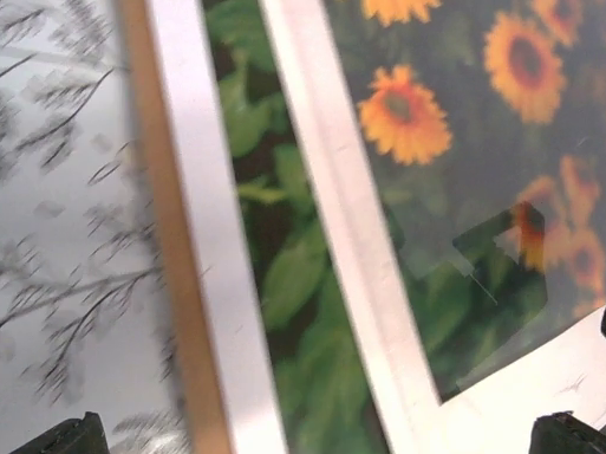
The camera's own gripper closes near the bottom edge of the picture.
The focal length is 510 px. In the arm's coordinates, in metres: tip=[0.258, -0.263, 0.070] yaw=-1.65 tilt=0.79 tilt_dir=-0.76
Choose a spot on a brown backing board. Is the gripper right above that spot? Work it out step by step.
Brown backing board: pixel (195, 351)
Going straight down, the gripper lands at: (206, 408)
Gap right in the picture ≈ -0.003 m
Gap up in the picture ≈ 0.016 m
Picture right, in the arm's axes = (cos(yaw), sin(yaw)) = (cos(-1.65), sin(-1.65)) = (-0.079, -0.997)
Picture up, in the arm's axes = (-sin(yaw), cos(yaw)) = (0.997, -0.079)
Move = gap right × picture right + gap up × picture up = -0.003 × (-0.079, -0.997) + 0.016 × (0.997, -0.079) = (0.016, 0.002) m
Target = tip + move = (0.258, -0.263) + (0.016, 0.002) = (0.274, -0.261) m
Distance to move = √(0.016² + 0.002²) = 0.016 m
Lined up (within 0.02 m)? 0.016 < 0.02, so yes
